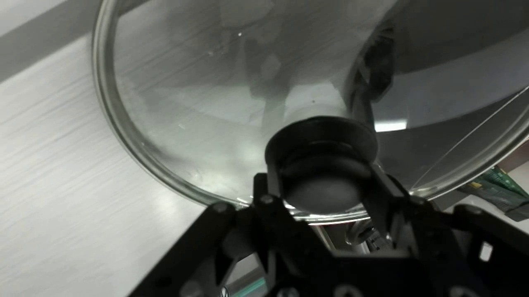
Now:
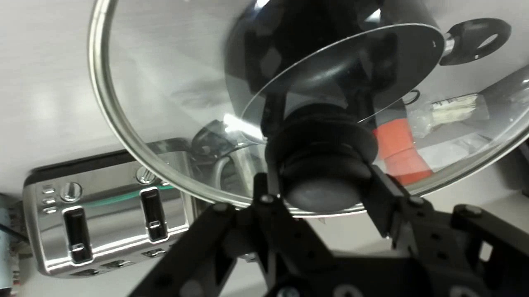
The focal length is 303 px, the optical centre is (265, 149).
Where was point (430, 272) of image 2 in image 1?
on the gripper
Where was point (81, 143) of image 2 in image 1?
hidden
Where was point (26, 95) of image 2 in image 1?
[162, 220]
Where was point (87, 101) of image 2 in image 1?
hidden
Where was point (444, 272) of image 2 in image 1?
on the gripper
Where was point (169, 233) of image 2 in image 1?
out of view
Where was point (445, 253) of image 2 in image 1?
on the gripper
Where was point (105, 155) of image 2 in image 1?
hidden
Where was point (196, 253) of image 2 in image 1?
on the gripper
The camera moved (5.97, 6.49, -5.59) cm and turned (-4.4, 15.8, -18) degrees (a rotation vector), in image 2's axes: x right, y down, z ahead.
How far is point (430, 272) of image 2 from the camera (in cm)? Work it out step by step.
Same point in image 1: it moves with the camera, so can't triangulate
Depth by eye ≈ 7.9 cm
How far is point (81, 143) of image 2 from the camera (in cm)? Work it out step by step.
Same point in image 1: hidden, so can't triangulate
Depth by eye ≈ 48.1 cm
